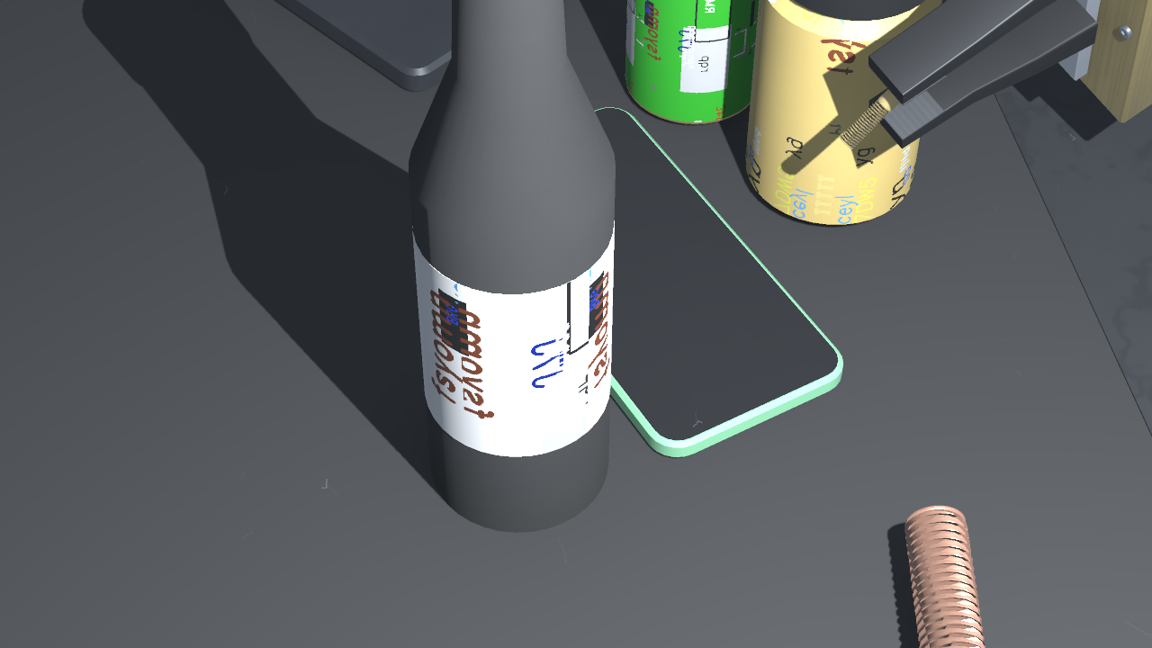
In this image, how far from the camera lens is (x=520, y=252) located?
0.61 metres

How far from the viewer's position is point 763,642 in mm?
678

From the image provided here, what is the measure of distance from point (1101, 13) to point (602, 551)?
24.7cm

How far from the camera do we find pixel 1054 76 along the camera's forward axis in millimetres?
856

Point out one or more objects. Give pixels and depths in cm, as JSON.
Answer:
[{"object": "phone", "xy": [697, 311], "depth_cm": 76.1}]

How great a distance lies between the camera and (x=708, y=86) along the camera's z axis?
0.82 metres

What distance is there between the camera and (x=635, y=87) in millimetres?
835

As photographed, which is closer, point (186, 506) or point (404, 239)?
point (186, 506)

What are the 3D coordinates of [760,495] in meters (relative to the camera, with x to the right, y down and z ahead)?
(0.061, 0.057, 0.717)

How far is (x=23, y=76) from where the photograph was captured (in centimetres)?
85.5

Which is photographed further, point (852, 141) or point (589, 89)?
point (589, 89)

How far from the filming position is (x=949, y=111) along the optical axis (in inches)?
27.97

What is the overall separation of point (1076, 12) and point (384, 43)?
10.85 inches

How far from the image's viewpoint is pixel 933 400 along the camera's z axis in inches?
29.32

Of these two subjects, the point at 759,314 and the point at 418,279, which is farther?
the point at 759,314

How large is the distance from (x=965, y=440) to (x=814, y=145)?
11.8 centimetres

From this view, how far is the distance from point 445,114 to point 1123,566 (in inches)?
10.75

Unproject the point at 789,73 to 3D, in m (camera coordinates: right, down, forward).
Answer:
(0.074, -0.087, 0.749)
